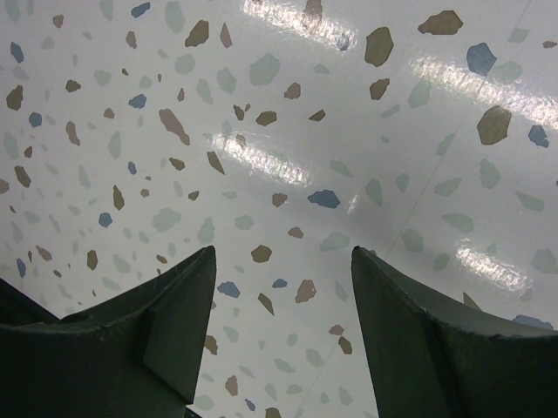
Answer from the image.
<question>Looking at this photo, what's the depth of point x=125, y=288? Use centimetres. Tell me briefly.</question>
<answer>The distance between the lens and point x=125, y=288 is 29.4 centimetres.</answer>
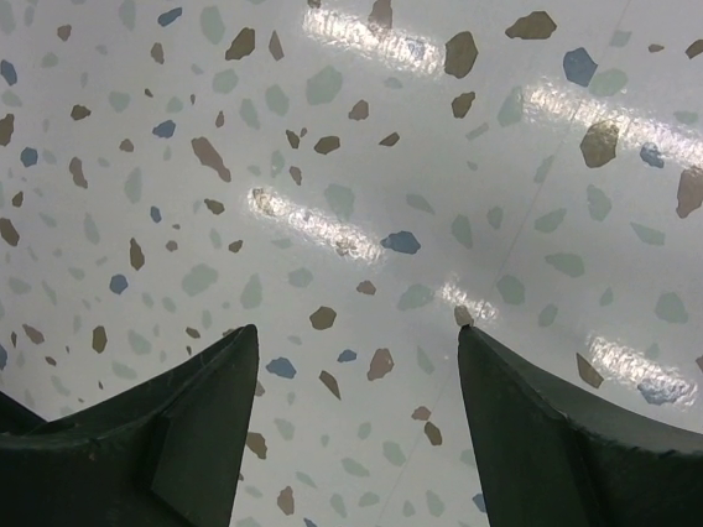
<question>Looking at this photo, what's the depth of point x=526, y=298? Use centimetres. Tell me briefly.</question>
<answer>The distance between the lens and point x=526, y=298 is 22.5 centimetres.</answer>
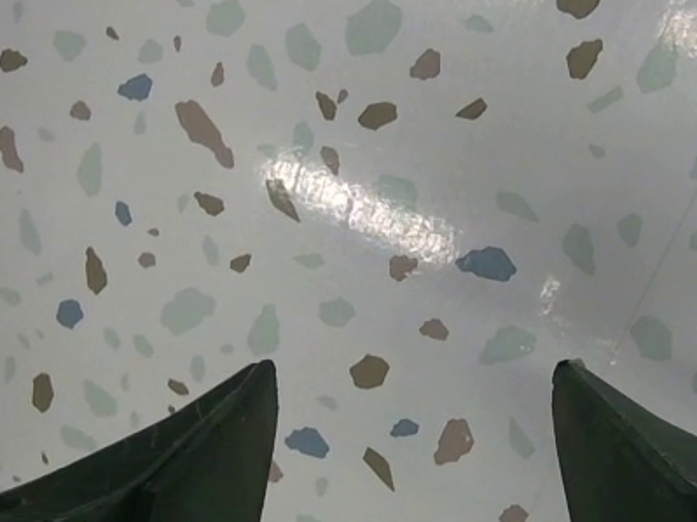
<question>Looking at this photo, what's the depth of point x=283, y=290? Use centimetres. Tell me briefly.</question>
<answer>The distance between the lens and point x=283, y=290 is 25.9 centimetres.</answer>
